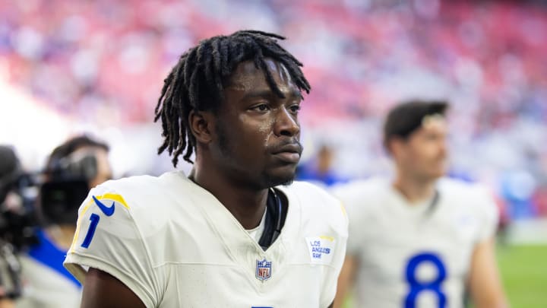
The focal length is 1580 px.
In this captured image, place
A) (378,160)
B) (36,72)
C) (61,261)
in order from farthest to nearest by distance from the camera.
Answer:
1. (378,160)
2. (36,72)
3. (61,261)

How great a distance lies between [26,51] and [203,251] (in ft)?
83.1

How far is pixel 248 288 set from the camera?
12.1 ft

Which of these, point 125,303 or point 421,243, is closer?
point 125,303

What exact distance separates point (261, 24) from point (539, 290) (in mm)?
16530

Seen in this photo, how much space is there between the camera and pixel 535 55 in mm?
42750

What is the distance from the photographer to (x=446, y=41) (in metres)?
40.2

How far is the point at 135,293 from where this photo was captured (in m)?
3.45

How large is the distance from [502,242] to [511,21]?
16.7 metres

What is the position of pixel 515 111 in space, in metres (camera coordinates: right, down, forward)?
(6.08, -1.07, 39.81)

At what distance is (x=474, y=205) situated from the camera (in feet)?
24.7

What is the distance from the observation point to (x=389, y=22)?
127ft

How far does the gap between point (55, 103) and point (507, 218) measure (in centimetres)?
823

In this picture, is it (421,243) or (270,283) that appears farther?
(421,243)

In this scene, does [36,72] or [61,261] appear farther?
[36,72]

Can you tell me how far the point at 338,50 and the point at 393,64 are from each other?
1.84 m

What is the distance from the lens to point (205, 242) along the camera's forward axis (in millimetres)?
3656

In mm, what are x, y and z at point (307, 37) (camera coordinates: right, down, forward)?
(756, -2599, 35406)

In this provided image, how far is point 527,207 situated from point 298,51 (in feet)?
23.2

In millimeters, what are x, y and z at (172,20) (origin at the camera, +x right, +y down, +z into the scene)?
(-2055, -2710, 32094)

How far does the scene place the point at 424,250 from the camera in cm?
720

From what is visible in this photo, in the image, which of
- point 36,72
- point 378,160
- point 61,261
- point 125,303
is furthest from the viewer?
point 378,160

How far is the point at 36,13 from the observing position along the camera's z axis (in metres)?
28.8
